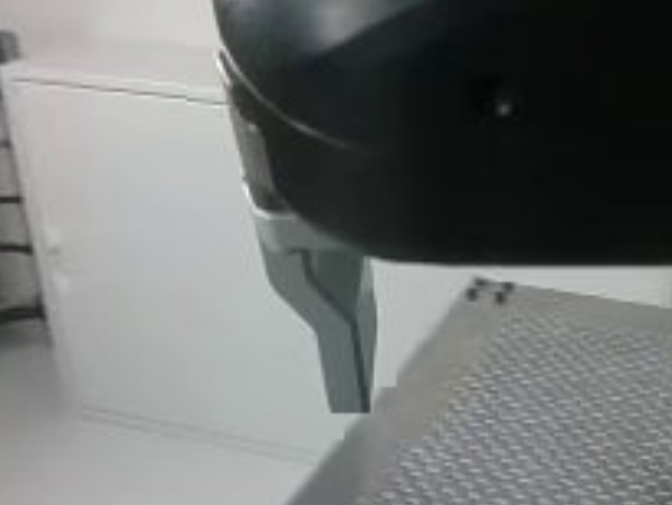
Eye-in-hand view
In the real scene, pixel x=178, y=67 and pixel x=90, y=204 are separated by 12.1 in, point to point.
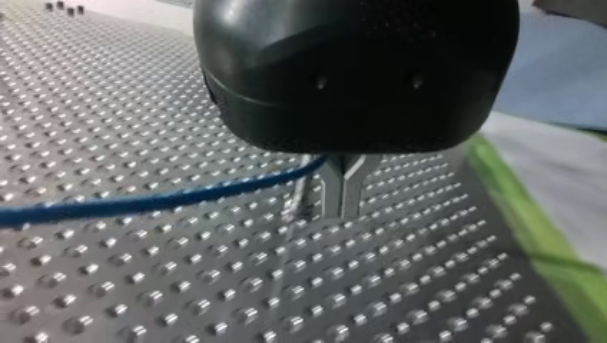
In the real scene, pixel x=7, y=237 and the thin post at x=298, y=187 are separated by 5.9 in, point to point.
